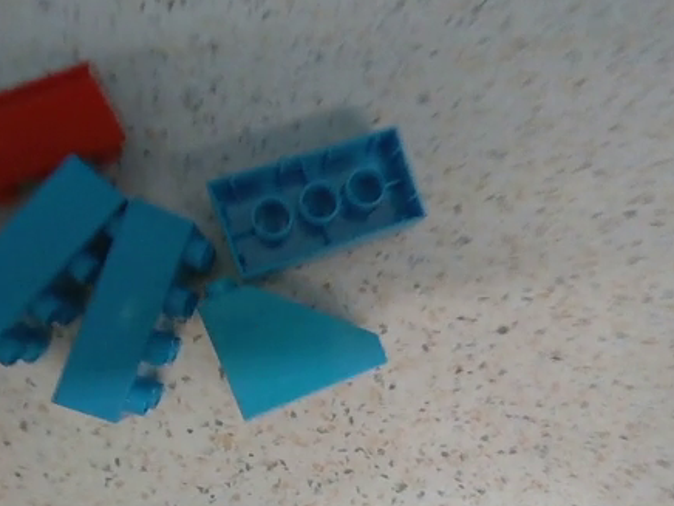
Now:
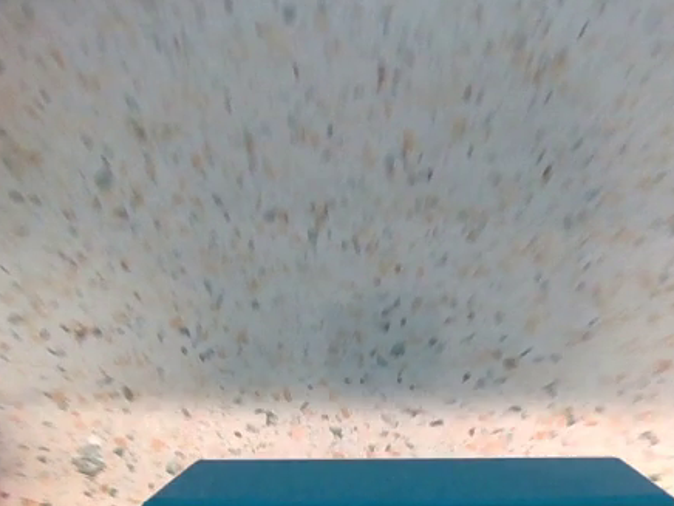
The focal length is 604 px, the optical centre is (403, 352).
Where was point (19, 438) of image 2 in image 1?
[135, 85]
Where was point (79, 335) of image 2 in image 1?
[169, 4]
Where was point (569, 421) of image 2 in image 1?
[520, 47]
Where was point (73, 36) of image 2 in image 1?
out of view
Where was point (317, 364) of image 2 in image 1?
[346, 16]
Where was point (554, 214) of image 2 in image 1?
out of view
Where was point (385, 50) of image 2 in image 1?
out of view
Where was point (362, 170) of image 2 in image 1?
out of view
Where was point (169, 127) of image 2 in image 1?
out of view
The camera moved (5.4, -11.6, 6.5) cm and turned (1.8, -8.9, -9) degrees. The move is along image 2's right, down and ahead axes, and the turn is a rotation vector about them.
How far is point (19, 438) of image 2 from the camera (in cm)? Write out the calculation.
Same point in image 1: (135, 85)
Lens distortion: small
With the camera's turn undone = (135, 85) rotated by (-1.8, 8.9, 9) degrees = (283, 91)
Shift in y = 91 - 438 = -347 px
Pixels from centre = 91 - 352 = -261 px
Depth = (focal length × move down - pixels from centre × move ahead) / shift = (604 × (-11.6) - (-261) × 6.5) / (-347) = (-7006.4 - (-1696.5)) / (-347) = -5309.9 / (-347) = 15.3 cm
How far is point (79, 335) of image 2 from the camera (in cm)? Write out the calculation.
Same point in image 1: (169, 4)
Lens distortion: small
With the camera's turn undone = (169, 4) rotated by (-1.8, 8.9, 9) degrees = (326, 18)
Shift in y = 18 - 335 = -317 px
Pixels from centre = 18 - 352 = -334 px
Depth = (focal length × move down - pixels from centre × move ahead) / shift = (604 × (-11.6) - (-334) × 6.5) / (-317) = (-7006.4 - (-2171)) / (-317) = -4835.4 / (-317) = 15.3 cm
